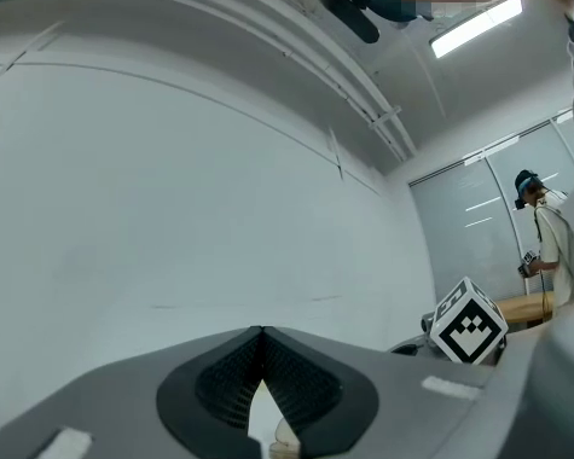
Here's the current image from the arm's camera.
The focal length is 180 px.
Question: closer to camera: the surface at (174, 140) or the surface at (277, 128)?
Answer: the surface at (174, 140)

Question: Check which of the surface at (104, 271) and the surface at (395, 166) is farther from the camera.
Answer: the surface at (395, 166)

Question: Depth ordering question: the surface at (372, 341) in front of the surface at (157, 269) relative to the camera? Answer yes or no.
Answer: no

Question: Range to the surface at (256, 100)?
Answer: 44.5 in

Question: Using depth, how far is the surface at (277, 128) from the surface at (174, 140)?
Answer: 27.6 in

Question: Work out how far the surface at (372, 341) is from the surface at (395, 166).
Answer: 88.8 in

